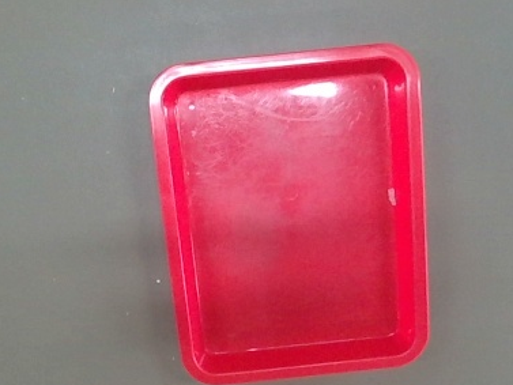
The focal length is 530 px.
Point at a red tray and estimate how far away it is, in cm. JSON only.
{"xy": [291, 153], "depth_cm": 55.1}
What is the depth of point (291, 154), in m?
0.55
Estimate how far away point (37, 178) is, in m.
0.55
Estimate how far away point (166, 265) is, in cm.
57.3
